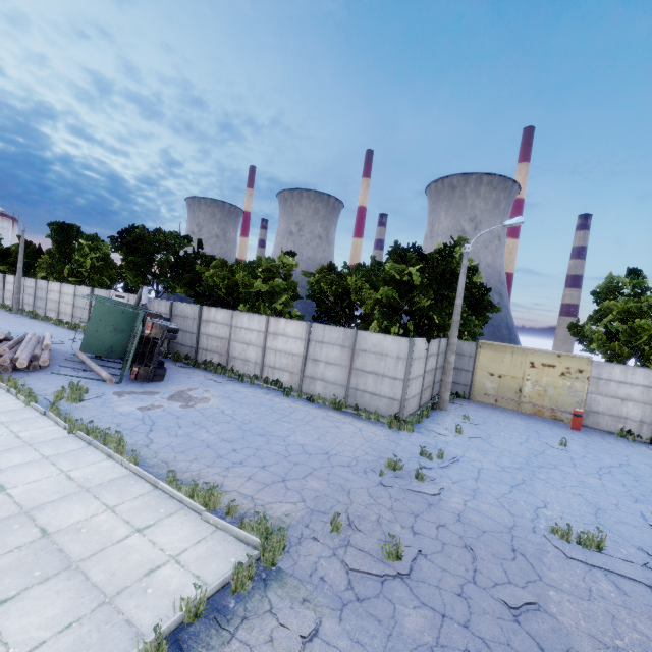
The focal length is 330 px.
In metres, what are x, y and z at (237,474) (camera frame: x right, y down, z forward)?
(-2.27, 3.81, 8.38)

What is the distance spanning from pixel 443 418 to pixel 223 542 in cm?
1272

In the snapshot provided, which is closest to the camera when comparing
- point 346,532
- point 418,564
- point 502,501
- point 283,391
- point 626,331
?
point 418,564

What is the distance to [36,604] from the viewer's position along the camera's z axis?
4.41 metres

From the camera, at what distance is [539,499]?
917 centimetres

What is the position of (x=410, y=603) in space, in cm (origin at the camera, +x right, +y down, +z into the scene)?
(134, 444, 521)

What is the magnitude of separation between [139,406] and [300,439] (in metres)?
6.21

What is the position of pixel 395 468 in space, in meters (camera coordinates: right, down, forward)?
(2.06, 4.20, 9.63)

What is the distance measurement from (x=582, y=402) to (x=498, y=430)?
6.87m

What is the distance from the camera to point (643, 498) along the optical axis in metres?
10.1

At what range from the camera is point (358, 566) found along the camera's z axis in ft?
18.8

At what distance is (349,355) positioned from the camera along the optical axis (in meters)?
16.1

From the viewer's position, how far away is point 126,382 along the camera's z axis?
49.1 feet

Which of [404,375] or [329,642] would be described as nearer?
[329,642]

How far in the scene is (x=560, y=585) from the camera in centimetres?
604

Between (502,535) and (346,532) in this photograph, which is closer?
(346,532)

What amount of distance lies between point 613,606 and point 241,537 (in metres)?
6.69

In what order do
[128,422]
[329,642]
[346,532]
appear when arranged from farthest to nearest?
1. [128,422]
2. [346,532]
3. [329,642]

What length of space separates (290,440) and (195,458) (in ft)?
10.4

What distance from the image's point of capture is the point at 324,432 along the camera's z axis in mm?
12078

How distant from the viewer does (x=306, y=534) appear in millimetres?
6492

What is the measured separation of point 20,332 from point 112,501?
24615 millimetres

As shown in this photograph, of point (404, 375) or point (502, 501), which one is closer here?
point (502, 501)
